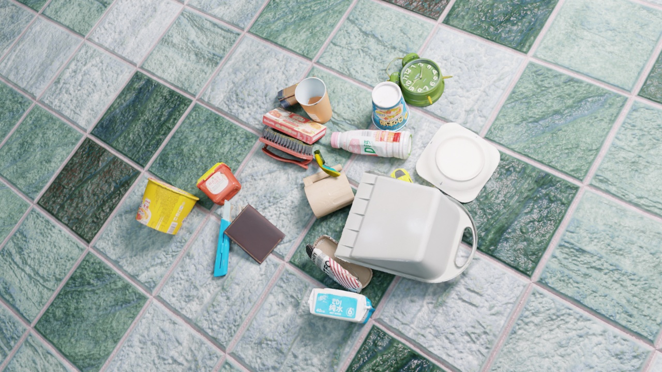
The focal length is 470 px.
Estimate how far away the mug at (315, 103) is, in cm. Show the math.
Opposite edges: (309, 77), (322, 124)
Physical size ~ 12.2 cm
Apparent size = sqrt((322 - 309)**2 + (124 - 77)**2) = 49 px
Depth = focal length * physical size / apparent size = 470 * 12.2 / 49 = 117.0 cm
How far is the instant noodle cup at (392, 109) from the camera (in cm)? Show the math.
Opposite edges: (389, 81), (390, 130)
Physical size ~ 12.1 cm
Apparent size = sqrt((390 - 389)**2 + (130 - 81)**2) = 49 px
Depth = focal length * physical size / apparent size = 470 * 12.1 / 49 = 116.1 cm
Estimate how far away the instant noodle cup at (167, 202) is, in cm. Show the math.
Opposite edges: (148, 179), (198, 200)
Physical size ~ 13.8 cm
Apparent size = sqrt((198 - 148)**2 + (200 - 179)**2) = 54 px
Depth = focal length * physical size / apparent size = 470 * 13.8 / 54 = 120.1 cm
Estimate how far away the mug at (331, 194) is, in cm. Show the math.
Opposite edges: (307, 199), (348, 181)
Physical size ~ 11.0 cm
Apparent size = sqrt((348 - 307)**2 + (199 - 181)**2) = 45 px
Depth = focal length * physical size / apparent size = 470 * 11.0 / 45 = 114.9 cm
